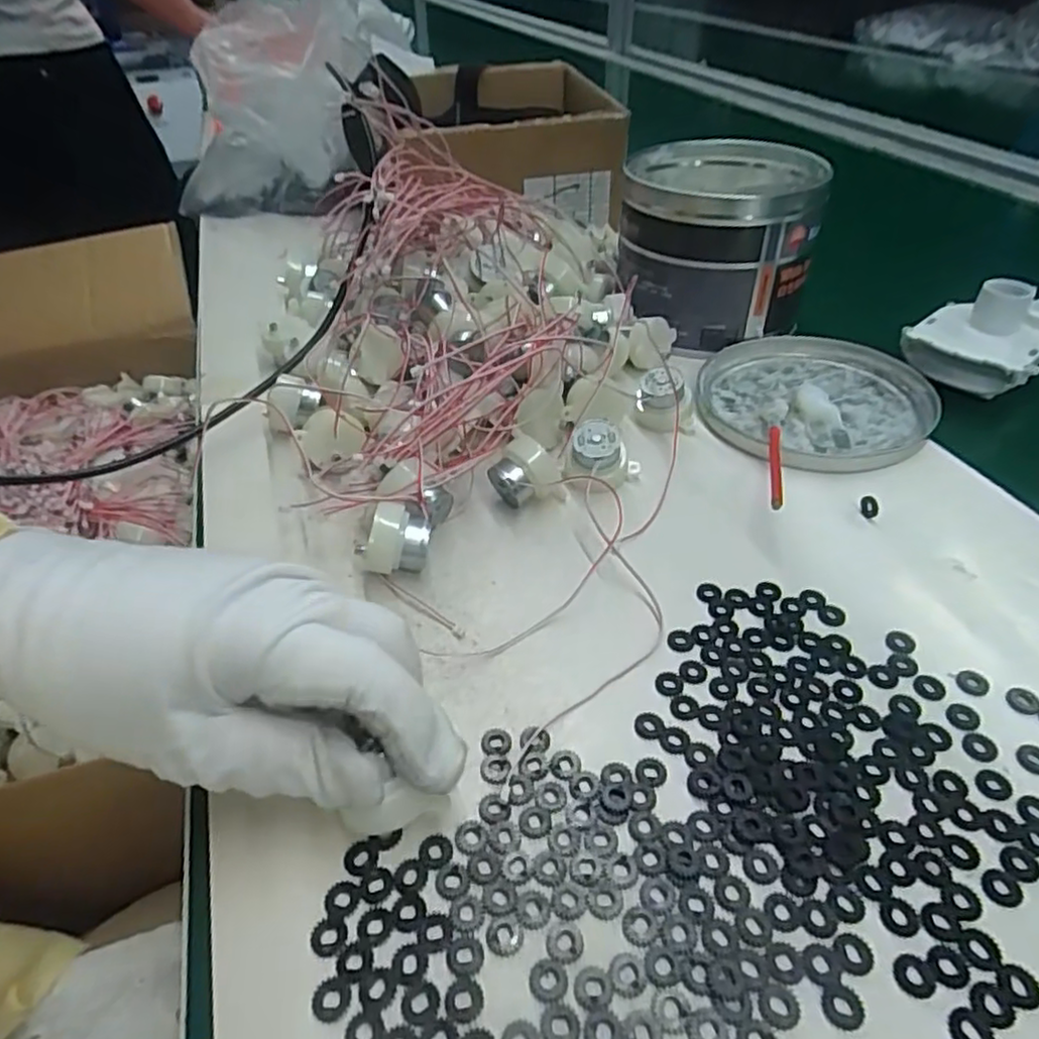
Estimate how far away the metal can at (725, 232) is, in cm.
47.6
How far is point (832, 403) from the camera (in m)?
0.406
